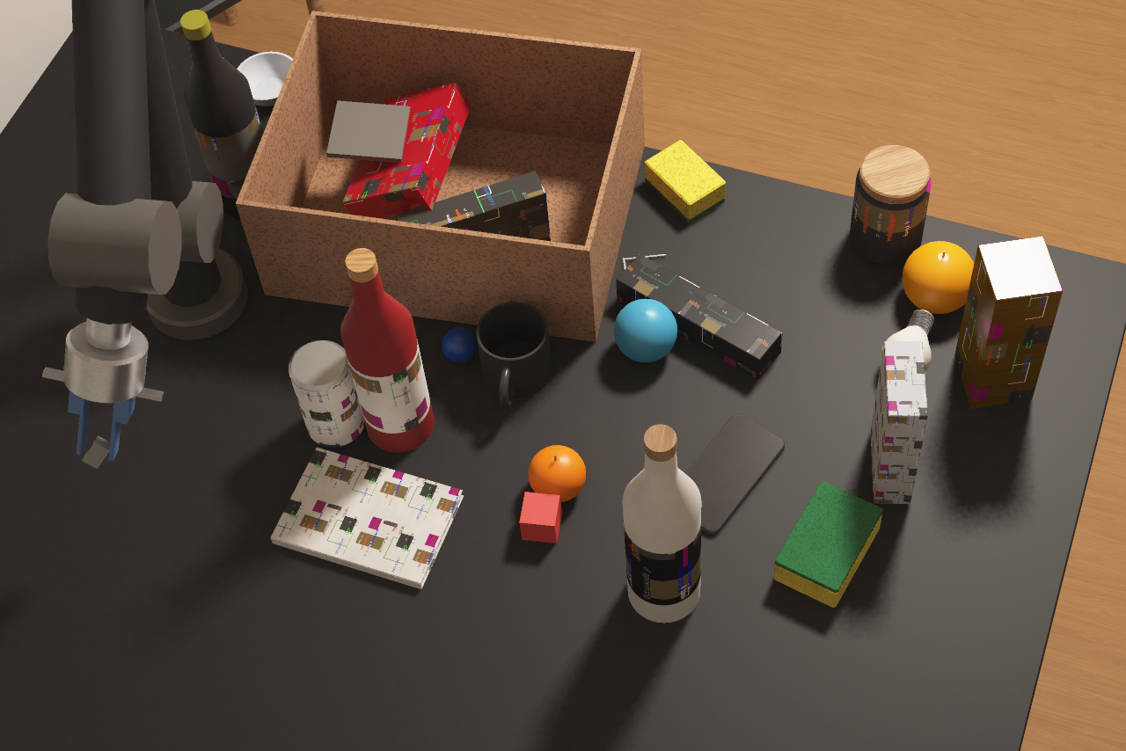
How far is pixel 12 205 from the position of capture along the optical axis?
226.4cm

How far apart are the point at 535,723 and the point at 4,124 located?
1079 millimetres

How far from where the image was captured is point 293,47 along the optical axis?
3493 mm

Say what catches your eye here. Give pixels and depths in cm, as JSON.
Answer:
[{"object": "book", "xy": [368, 517], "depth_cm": 197.2}, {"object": "phone", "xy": [732, 469], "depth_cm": 198.4}]

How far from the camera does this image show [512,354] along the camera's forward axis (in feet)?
6.858

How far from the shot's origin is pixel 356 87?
2.274m

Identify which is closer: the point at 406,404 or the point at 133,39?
the point at 133,39

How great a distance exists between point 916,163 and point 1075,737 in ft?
3.321

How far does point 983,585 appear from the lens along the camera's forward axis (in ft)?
6.230

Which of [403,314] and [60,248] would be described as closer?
[60,248]

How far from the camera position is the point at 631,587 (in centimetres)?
187.4

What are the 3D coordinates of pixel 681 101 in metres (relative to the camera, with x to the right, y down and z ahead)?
(0.217, -0.503, 3.359)

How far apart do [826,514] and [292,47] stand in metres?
1.931

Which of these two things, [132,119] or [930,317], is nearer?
[132,119]

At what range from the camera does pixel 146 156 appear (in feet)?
5.773

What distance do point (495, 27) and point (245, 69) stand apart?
1.215 meters

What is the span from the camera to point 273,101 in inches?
90.63

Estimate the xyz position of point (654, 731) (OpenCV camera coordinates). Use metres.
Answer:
(0.092, 0.356, 1.830)
